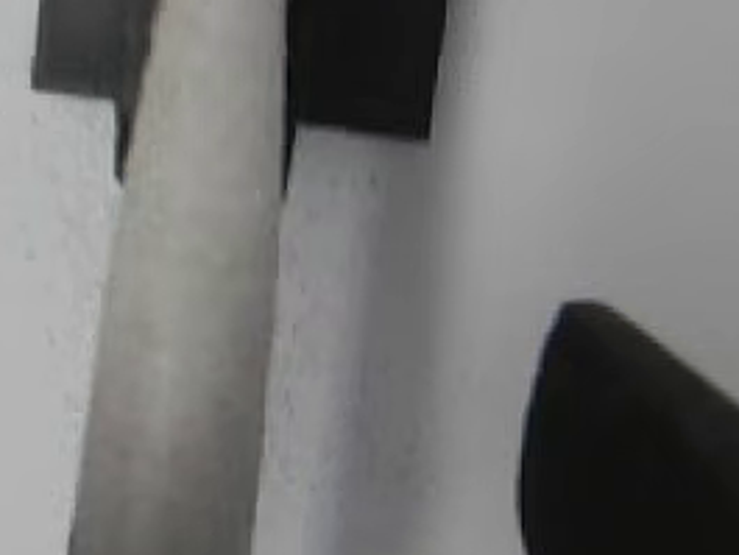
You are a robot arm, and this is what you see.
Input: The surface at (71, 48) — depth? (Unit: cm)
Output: 27.1 cm
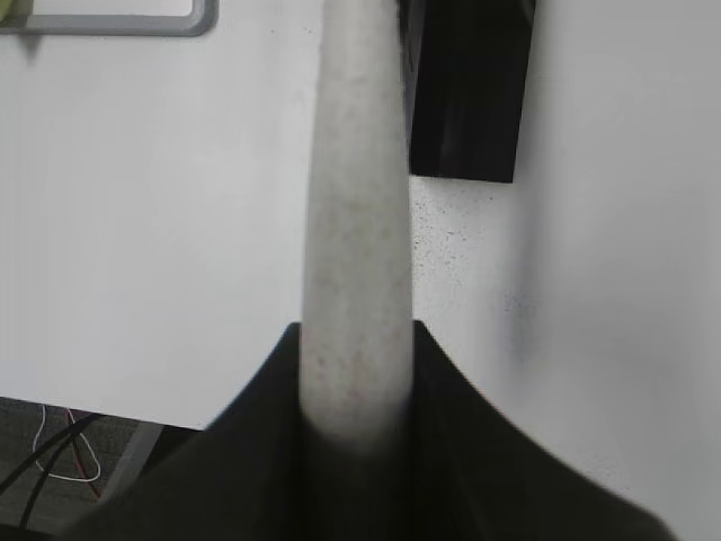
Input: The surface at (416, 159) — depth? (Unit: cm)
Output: 28.7 cm
